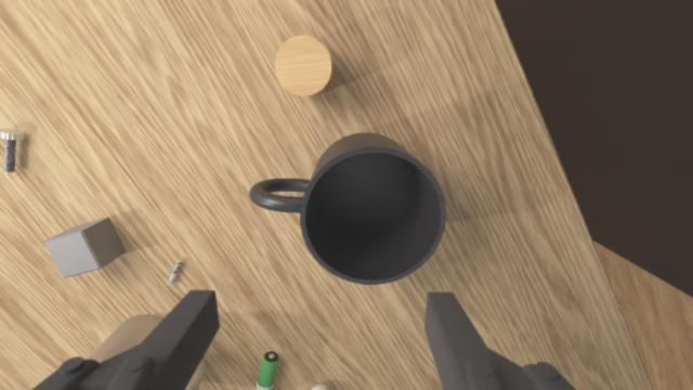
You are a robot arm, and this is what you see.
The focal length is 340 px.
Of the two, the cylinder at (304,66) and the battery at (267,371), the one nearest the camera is the cylinder.
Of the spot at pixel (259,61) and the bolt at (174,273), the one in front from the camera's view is the spot at pixel (259,61).
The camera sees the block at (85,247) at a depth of 245mm.
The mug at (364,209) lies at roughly 268mm from the camera.
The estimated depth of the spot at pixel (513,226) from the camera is 277mm.
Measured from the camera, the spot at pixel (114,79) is 244mm away.
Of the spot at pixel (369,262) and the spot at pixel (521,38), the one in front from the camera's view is the spot at pixel (369,262).
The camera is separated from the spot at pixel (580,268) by 287mm.
